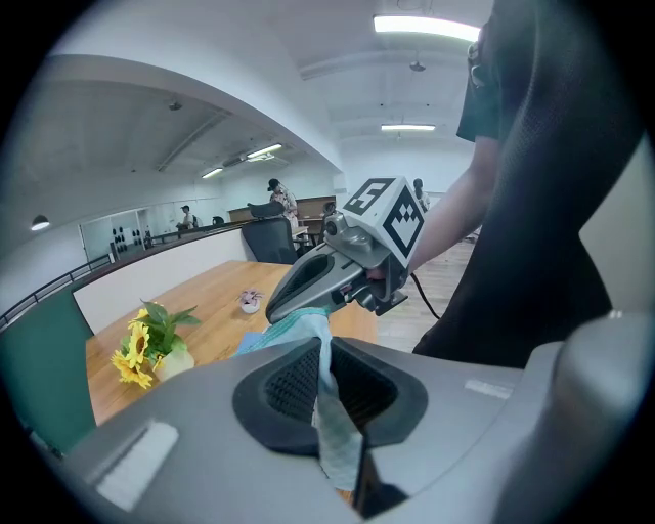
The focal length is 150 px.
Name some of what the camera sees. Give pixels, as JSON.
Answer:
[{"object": "fabric", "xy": [330, 431]}]

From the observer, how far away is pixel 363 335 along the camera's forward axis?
379mm

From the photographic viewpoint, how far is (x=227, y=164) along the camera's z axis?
395.6cm

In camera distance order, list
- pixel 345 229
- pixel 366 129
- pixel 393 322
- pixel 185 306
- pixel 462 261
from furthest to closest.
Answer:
pixel 366 129, pixel 462 261, pixel 393 322, pixel 185 306, pixel 345 229

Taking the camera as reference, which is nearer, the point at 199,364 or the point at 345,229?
the point at 345,229

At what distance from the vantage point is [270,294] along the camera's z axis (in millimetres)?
595

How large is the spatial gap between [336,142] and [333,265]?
4285 millimetres

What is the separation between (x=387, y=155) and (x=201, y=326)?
4666 millimetres

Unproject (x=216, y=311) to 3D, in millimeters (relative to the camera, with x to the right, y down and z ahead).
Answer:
(-406, 188, 481)

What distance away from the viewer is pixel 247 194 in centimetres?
470.6

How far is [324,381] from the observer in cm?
9.2

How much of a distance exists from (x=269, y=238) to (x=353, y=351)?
1.339 m

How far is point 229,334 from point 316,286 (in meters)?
0.414

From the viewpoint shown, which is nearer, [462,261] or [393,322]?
[393,322]

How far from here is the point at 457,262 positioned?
8.481 ft

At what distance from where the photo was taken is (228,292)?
0.608 meters

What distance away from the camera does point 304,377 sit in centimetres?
7.8

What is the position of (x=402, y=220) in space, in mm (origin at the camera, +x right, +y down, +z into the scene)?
(69, -36, 130)
